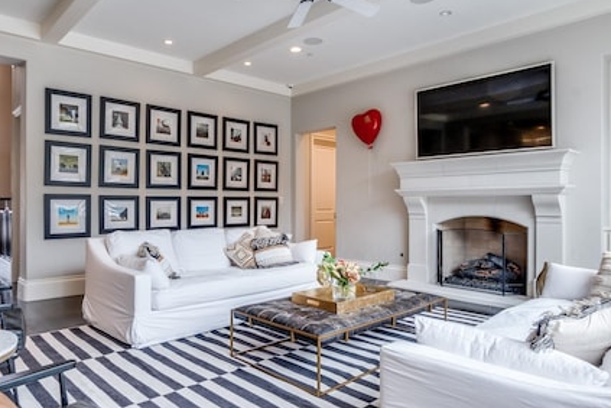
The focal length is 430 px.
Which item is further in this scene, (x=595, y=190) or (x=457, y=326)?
(x=595, y=190)

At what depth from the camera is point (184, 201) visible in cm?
614

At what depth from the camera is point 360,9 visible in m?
3.59

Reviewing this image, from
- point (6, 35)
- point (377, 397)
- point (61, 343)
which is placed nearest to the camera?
point (377, 397)

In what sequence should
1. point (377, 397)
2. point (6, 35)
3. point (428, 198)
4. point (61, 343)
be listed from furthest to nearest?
point (428, 198) > point (6, 35) > point (61, 343) > point (377, 397)

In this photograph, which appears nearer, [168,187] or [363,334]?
[363,334]

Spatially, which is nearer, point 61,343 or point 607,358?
point 607,358

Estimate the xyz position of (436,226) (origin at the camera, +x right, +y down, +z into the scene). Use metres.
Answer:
(1.68, 0.29, 5.74)

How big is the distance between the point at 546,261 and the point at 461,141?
1691mm

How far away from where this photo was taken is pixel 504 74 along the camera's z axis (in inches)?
203

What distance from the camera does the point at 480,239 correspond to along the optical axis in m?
5.66

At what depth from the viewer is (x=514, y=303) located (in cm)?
486

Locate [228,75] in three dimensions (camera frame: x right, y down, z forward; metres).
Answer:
(-1.20, -1.97, 6.61)

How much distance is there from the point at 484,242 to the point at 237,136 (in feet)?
12.6

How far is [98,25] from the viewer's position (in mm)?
4785

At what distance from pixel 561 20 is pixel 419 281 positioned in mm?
3311

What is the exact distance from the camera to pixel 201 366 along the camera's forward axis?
9.78 feet

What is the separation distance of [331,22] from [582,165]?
2.97 m

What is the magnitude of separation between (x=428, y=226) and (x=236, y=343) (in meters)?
3.25

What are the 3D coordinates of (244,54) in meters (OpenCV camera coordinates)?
(-0.78, -1.87, 5.36)

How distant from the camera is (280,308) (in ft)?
10.1

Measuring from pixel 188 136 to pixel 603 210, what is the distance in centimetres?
505

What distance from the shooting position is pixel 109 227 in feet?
17.8
